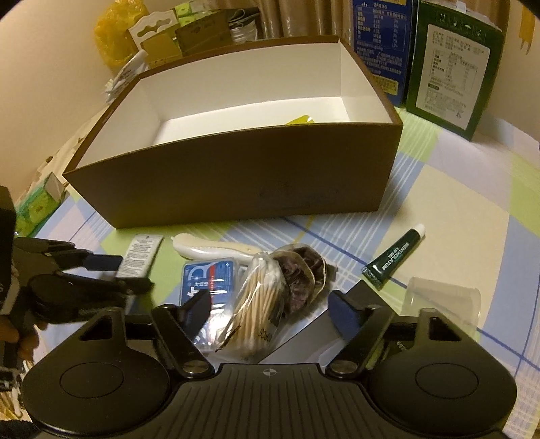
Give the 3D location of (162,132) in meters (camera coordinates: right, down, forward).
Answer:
(-0.195, -0.184, 0.404)

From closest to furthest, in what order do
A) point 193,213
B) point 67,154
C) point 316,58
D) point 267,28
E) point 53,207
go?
point 193,213 → point 316,58 → point 53,207 → point 67,154 → point 267,28

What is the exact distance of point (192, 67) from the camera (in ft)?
1.081

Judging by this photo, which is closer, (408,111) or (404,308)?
(404,308)

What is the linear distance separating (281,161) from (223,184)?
6.0cm

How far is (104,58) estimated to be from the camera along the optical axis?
3.286ft

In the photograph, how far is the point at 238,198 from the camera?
9.63 inches

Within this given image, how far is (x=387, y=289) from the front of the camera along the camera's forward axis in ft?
0.706

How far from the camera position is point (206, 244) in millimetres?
254

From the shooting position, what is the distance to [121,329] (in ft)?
0.219

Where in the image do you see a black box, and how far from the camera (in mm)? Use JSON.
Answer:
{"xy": [304, 334], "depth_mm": 167}

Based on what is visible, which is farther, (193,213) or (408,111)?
(408,111)

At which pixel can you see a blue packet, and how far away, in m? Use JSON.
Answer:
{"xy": [206, 273], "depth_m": 0.220}

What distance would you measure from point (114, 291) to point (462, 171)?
0.425 metres

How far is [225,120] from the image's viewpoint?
0.385 m

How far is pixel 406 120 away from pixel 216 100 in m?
0.318

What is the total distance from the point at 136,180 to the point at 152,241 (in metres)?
0.086

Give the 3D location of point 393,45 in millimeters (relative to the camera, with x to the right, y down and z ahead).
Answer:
(182, -278, 261)

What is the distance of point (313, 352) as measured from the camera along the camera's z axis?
0.158m
